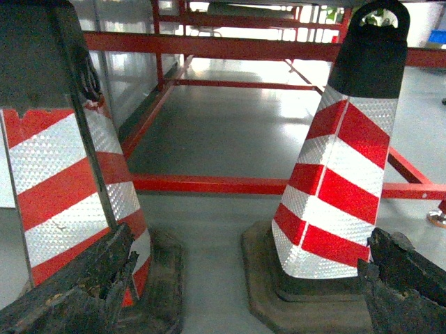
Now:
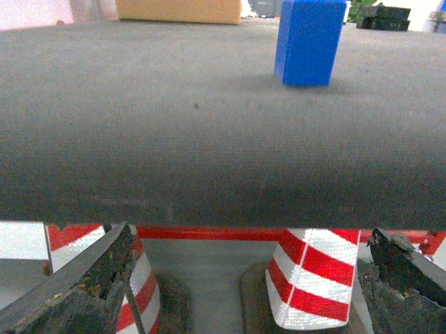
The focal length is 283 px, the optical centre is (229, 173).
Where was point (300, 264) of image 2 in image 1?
[316, 194]
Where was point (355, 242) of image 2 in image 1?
[382, 165]
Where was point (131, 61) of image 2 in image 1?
out of view
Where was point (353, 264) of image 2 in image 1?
[378, 195]
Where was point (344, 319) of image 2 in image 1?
hidden
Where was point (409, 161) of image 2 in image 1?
out of view
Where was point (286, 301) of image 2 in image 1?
[297, 243]
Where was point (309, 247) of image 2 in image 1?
[327, 170]
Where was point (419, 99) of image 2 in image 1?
out of view
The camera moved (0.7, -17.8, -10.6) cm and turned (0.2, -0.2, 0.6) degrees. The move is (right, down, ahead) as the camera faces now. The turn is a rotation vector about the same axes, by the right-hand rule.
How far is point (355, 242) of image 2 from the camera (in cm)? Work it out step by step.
In image 1: (382, 165)
Lens distortion: small
Corrected for the turn = (382, 165) rotated by (-0.2, 0.2, -0.6) degrees = (383, 164)
Disparity in y = 164 - 242 = -78 px
Pixels from centre = 164 - 173 = -9 px
Depth = (focal length * move down - pixels from centre * move ahead) / disparity = (283 * (-17.8) - (-9) * (-10.6)) / (-78) = (-5037.4 - 95.4) / (-78) = -5132.8 / (-78) = 65.8 cm
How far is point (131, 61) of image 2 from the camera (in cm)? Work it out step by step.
In image 1: out of view, so can't triangulate
Depth by eye ≈ 33.0 cm
